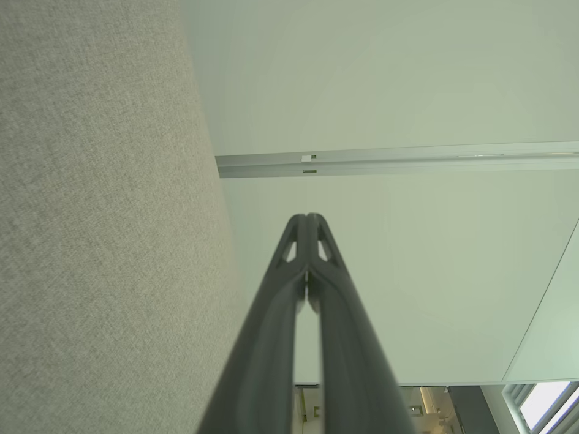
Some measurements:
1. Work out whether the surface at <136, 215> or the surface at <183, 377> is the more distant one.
the surface at <183, 377>
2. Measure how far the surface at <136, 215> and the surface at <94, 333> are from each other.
approx. 0.083 metres
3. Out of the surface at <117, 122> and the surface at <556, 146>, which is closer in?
the surface at <117, 122>
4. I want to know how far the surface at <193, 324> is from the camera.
approx. 0.315 metres
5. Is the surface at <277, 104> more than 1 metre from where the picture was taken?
no
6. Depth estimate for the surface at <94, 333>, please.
approx. 0.184 metres
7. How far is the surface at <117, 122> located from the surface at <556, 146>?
approx. 0.878 metres
